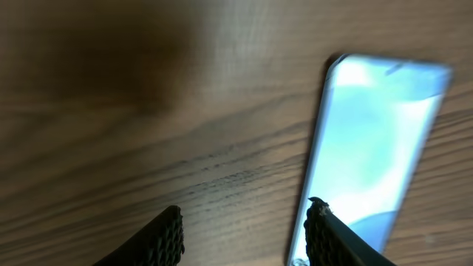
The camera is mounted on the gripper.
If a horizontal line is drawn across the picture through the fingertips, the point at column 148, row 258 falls below it.
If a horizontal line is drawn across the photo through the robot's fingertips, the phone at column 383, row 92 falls above it.
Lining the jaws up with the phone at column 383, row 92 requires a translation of 9 cm to the right and 3 cm up.
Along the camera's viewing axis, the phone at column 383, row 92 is 14 cm out.
